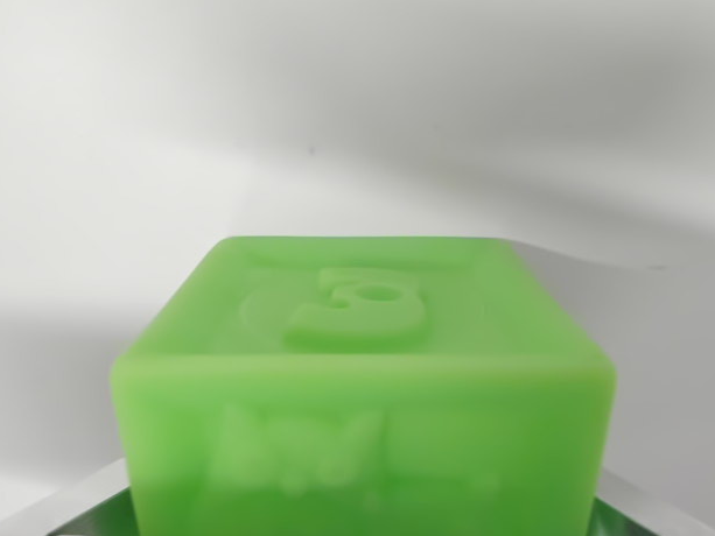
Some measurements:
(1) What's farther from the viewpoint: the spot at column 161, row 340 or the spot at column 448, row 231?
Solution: the spot at column 448, row 231
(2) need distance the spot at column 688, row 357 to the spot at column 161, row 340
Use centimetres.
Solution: 10.0 centimetres
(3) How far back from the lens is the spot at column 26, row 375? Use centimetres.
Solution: 12.2 centimetres
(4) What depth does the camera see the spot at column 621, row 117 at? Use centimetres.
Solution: 10.4 centimetres
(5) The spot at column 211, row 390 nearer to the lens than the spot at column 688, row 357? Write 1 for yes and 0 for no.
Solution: 1
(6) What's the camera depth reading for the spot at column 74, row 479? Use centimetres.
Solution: 12.9 centimetres
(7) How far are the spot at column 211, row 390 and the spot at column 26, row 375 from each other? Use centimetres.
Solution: 7.1 centimetres
